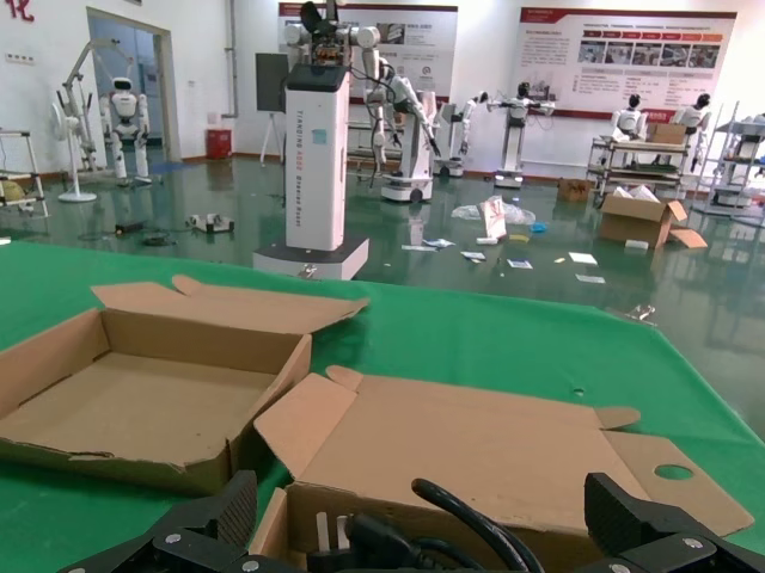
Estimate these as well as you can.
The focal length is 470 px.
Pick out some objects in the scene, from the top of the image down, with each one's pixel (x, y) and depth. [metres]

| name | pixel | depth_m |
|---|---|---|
| wall poster | [589, 62] | 5.955 |
| white humanoid robot | [317, 86] | 2.319 |
| white humanoid robot | [132, 110] | 5.292 |
| white humanoid robot | [696, 118] | 5.526 |
| white mobile robot | [629, 123] | 5.737 |
| white standing fan | [63, 127] | 5.121 |
| red box | [218, 141] | 7.264 |
| white humanoid robot | [452, 165] | 6.360 |
| white humanoid robot | [509, 174] | 6.339 |
| white humanoid robot | [412, 182] | 5.091 |
| clear plastic bag | [513, 214] | 4.933 |
| open brown cardboard box | [650, 222] | 4.342 |
| open brown cardboard box | [160, 386] | 0.473 |
| open brown cardboard box | [350, 442] | 0.354 |
| black power cable | [428, 543] | 0.273 |

